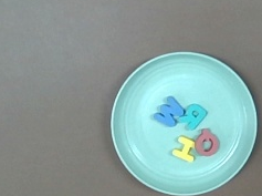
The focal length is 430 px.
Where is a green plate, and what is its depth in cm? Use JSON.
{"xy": [143, 133], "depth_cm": 61.0}
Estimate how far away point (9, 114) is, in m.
0.609
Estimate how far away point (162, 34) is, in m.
0.599
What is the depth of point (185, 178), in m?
0.612
